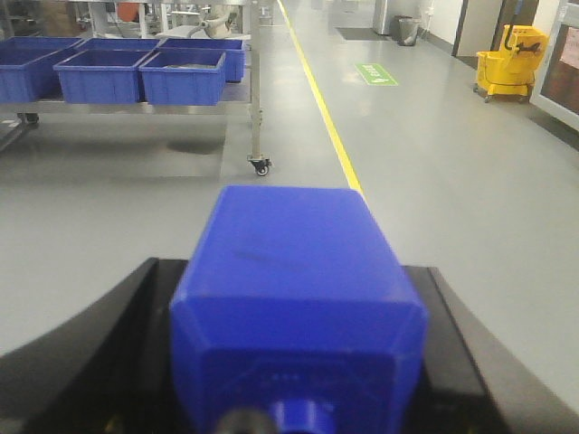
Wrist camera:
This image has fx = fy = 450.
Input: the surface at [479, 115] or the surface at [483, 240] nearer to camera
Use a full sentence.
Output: Out of the surface at [479, 115] and the surface at [483, 240], closest to the camera is the surface at [483, 240].
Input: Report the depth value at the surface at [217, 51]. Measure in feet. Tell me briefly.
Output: The surface at [217, 51] sits 7.8 ft from the camera.
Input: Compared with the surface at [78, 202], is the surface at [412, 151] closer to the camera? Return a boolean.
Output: False
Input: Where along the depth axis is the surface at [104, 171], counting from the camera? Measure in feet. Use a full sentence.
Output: The surface at [104, 171] lies at roughly 7.6 ft from the camera.
